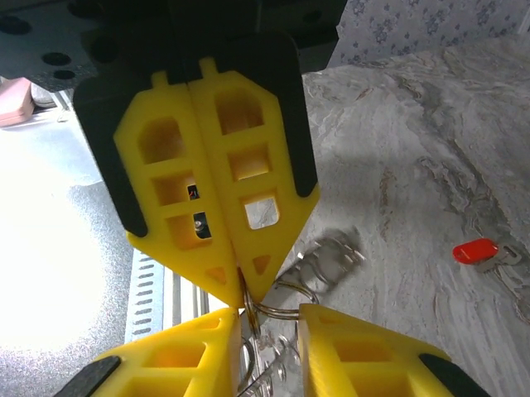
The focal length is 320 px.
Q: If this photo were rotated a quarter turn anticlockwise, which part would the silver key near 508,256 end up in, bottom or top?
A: top
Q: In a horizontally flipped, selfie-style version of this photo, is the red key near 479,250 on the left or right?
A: left
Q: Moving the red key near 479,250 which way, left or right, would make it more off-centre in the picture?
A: right
